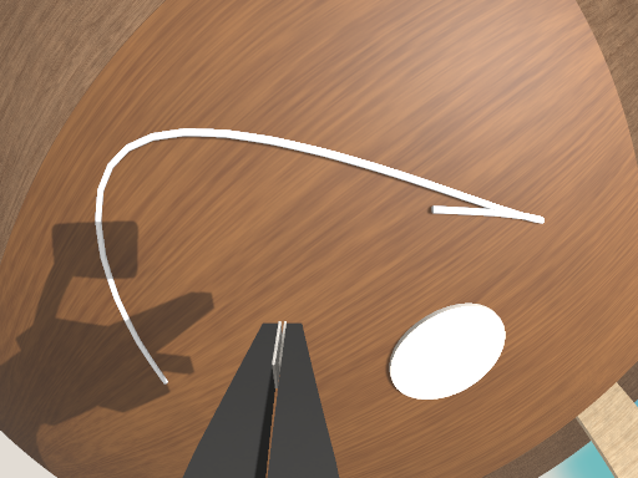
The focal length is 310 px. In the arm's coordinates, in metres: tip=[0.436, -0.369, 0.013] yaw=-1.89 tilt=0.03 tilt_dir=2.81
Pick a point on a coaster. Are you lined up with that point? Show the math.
Coaster: pixel (447, 351)
Spot straight below the gripper: (294, 245)
Offset right in the image ~ 0.105 m
Offset up in the image ~ -0.081 m
Image right, in the arm's axes = (cos(yaw), sin(yaw)) = (cos(-1.89), sin(-1.89)) = (-0.314, -0.949)
Image up, in the arm's axes = (-sin(yaw), cos(yaw)) = (0.949, -0.314)
Move = offset right * image right + offset up * image up = 0.105 * (-0.314, -0.949) + (-0.081) * (0.949, -0.314) = (-0.110, -0.074) m
New position = tip + move = (0.436, -0.369) + (-0.110, -0.074) = (0.326, -0.443) m
Distance to move = sqrt((-0.110)**2 + (-0.074)**2) = 0.133 m
Lined up (within 0.02 m)? 0.133 >= 0.02, so no
